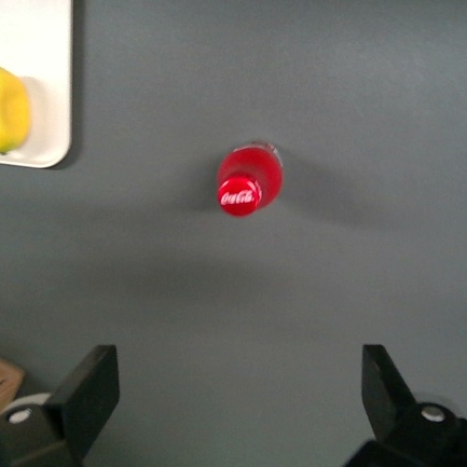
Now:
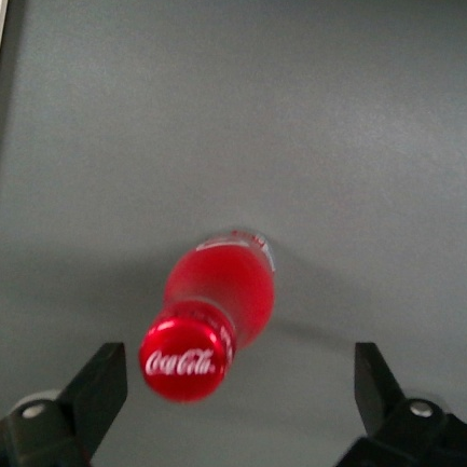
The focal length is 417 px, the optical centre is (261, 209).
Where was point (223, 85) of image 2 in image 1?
[236, 37]
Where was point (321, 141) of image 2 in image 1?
[310, 73]
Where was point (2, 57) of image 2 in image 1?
[74, 29]
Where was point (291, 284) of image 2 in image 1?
[295, 177]
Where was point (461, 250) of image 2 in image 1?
[413, 145]
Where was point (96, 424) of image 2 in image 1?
on the gripper
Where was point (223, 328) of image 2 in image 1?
[255, 182]
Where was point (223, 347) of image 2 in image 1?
[255, 190]
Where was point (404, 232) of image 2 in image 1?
[373, 135]
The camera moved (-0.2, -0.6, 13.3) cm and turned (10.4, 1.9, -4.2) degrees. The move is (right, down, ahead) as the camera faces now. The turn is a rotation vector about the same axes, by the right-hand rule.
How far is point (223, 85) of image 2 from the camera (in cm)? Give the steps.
Match in image 1: (236, 37)
Lens distortion: small
Corrected for the turn = (236, 37) rotated by (-10.4, -1.9, 4.2) degrees = (233, 118)
Parallax in y = 118 − 85 = 33 px
Pixels from centre = 118 − 209 = -91 px
Depth = (focal length × move down − pixels from centre × move ahead) / parallax = (417 × (-0.6) − (-91) × 13.3) / 33 = (-250.2 − (-1210.3)) / 33 = 960.1 / 33 = 29.1 cm
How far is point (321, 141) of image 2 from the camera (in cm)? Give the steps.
Match in image 1: (310, 73)
Lens distortion: small
Corrected for the turn = (310, 73) rotated by (-10.4, -1.9, 4.2) degrees = (301, 156)
Parallax in x = 301 − 321 = -20 px
Pixels from centre = 301 − 261 = 40 px
Depth = (focal length × move right − pixels from centre × move ahead) / parallax = (417 × (-0.2) − 40 × 13.3) / (-20) = (-83.4 − 532) / (-20) = -615.4 / (-20) = 30.8 cm
